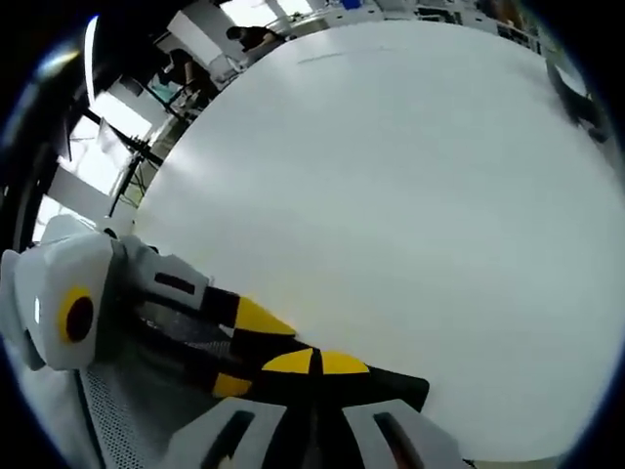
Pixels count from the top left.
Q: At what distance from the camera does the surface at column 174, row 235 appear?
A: Around 11.7 inches
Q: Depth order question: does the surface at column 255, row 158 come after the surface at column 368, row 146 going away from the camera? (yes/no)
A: Yes
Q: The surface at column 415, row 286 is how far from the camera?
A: Around 5.0 inches
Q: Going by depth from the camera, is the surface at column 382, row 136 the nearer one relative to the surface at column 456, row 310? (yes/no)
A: No
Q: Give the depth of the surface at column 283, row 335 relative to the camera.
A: Around 5.5 inches
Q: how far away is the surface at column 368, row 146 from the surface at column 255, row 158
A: Around 6.2 inches
